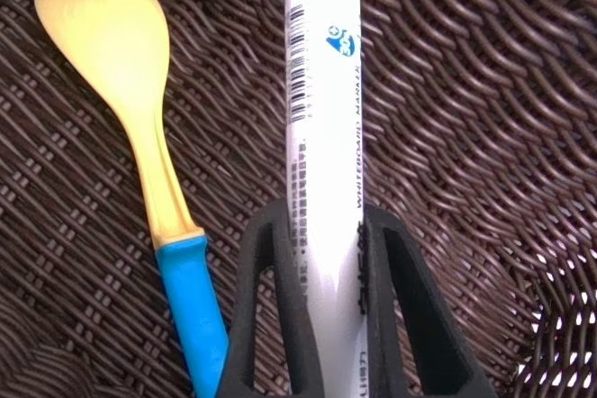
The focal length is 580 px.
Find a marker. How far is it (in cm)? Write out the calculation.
Position in the image: (326, 204)
Edge pixels: (289, 223), (363, 221)
Apparent span = √((363 − 289)² + (223 − 221)²) = 74 px
True span ≈ 2.2 cm
Depth = focal length × true span ÷ apparent span = 580 × 2.2 ÷ 74 = 17.2 cm
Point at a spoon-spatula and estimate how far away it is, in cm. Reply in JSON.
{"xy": [137, 123], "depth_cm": 18.5}
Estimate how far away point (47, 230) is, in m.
0.188
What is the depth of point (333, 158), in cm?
16.6
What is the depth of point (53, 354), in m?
0.174
